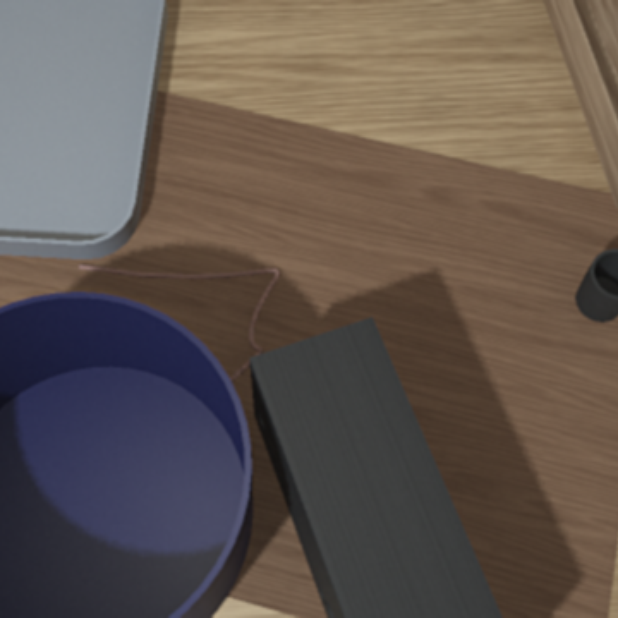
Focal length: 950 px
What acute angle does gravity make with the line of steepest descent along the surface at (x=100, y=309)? Approx. 1 deg
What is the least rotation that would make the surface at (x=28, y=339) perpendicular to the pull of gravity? Approx. 89 deg
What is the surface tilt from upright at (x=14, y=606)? Approx. 90 deg
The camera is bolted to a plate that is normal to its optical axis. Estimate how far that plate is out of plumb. Approx. 66 deg
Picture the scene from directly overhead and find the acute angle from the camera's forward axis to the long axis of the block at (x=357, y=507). Approx. 24 deg
